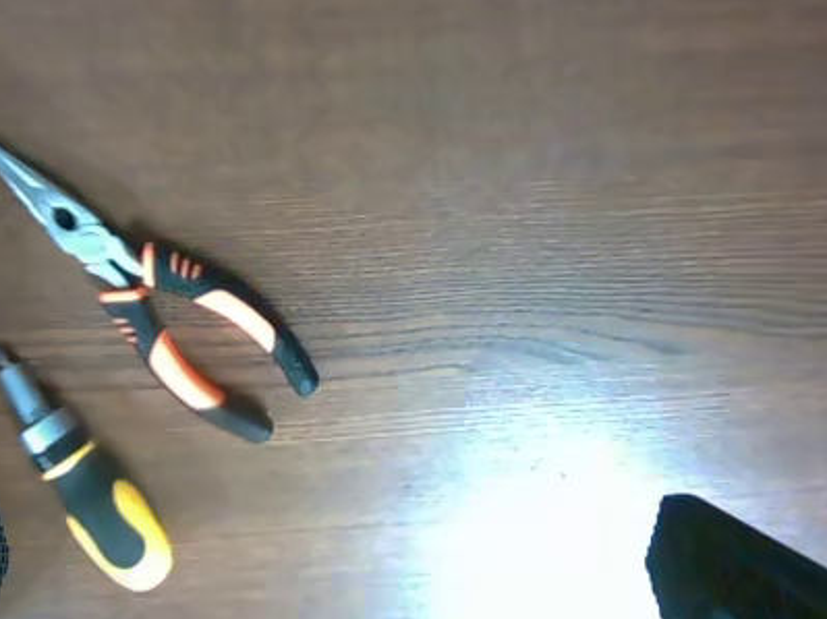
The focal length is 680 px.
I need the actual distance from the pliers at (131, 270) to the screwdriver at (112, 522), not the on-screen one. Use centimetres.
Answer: 10 centimetres.
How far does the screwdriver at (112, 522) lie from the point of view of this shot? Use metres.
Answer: 0.27 metres.
